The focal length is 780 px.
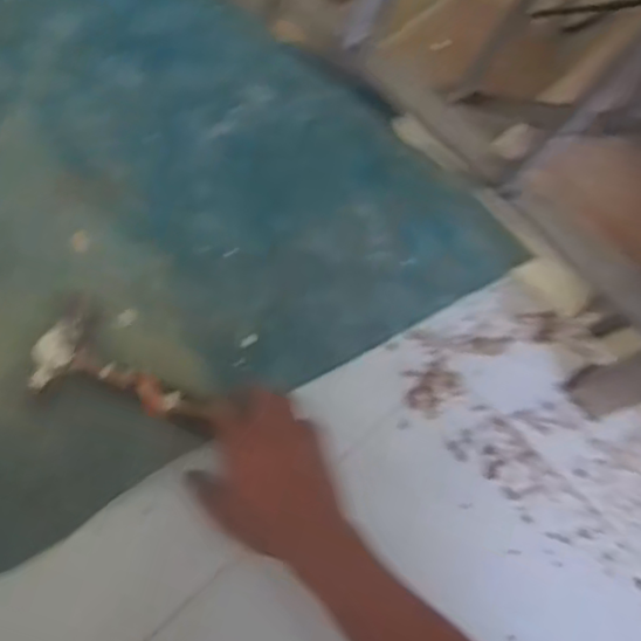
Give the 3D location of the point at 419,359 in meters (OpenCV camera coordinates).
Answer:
(0.086, 0.035, 0.752)

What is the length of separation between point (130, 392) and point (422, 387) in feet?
0.88

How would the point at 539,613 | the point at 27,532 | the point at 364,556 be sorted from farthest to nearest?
1. the point at 539,613
2. the point at 27,532
3. the point at 364,556

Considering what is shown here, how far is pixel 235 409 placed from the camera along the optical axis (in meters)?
0.65

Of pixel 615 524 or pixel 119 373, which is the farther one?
pixel 615 524

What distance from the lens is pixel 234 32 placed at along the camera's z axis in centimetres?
79.6

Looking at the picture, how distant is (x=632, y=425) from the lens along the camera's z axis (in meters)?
0.78

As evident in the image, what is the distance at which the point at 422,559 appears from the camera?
720 millimetres

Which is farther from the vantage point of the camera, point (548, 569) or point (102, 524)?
point (548, 569)

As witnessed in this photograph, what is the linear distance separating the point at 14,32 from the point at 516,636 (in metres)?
0.73

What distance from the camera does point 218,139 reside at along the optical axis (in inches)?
30.29

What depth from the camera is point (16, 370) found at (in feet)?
2.22

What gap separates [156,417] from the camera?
676 mm

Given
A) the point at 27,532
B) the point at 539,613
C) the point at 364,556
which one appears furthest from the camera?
the point at 539,613

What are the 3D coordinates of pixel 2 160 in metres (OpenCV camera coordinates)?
(-0.311, -0.157, 0.716)

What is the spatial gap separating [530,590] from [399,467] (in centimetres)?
14.3

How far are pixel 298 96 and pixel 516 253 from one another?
0.26m

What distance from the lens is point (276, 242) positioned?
0.76 metres

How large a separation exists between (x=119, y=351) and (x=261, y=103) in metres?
0.29

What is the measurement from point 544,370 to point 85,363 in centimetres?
42.4

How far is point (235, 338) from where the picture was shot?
72.0 centimetres

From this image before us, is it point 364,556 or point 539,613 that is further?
point 539,613

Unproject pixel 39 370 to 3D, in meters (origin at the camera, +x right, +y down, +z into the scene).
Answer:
(-0.246, 0.044, 0.651)
